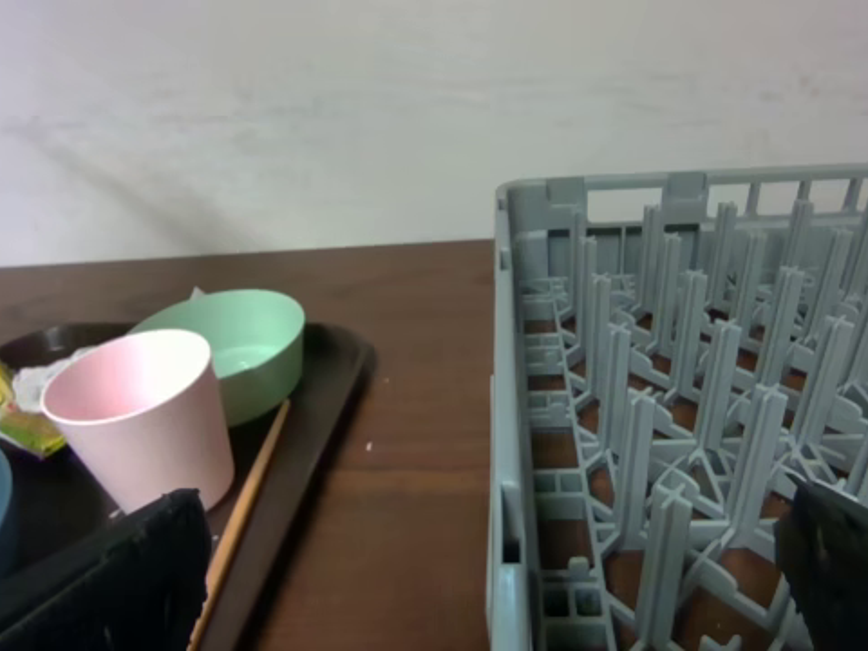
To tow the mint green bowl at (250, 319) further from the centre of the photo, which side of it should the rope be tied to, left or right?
left

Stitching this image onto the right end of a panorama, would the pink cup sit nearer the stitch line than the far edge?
yes

